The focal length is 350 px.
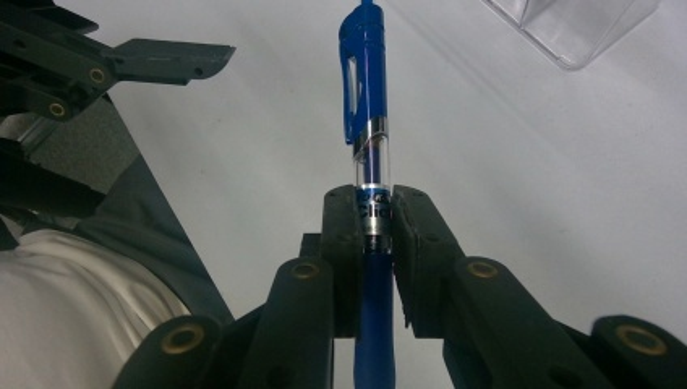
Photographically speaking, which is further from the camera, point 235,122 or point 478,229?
point 235,122

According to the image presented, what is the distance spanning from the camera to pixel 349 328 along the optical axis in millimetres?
74

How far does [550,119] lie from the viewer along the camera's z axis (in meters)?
0.202

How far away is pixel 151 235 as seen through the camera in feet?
0.998

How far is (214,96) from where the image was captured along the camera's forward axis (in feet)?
0.907

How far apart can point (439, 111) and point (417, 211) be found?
152 millimetres

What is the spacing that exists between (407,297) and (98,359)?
262 mm

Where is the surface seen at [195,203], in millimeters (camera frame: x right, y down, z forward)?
(-112, 7, 268)

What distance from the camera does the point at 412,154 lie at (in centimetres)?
22.4

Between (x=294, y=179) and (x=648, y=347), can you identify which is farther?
(x=294, y=179)

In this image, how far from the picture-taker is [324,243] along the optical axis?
2.93 inches

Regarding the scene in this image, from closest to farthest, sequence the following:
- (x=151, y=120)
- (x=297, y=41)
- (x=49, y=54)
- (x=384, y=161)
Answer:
(x=384, y=161) < (x=49, y=54) < (x=297, y=41) < (x=151, y=120)

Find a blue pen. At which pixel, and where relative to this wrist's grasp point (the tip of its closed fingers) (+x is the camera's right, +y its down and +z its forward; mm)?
(366,122), offset (-3, -25, -20)

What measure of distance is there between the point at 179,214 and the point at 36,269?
0.120 meters

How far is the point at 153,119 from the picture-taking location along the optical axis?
0.953 feet

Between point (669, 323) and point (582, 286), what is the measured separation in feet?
0.130

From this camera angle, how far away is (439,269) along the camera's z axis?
0.073 m

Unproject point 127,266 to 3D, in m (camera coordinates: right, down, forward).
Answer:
(-0.182, 0.062, 0.296)
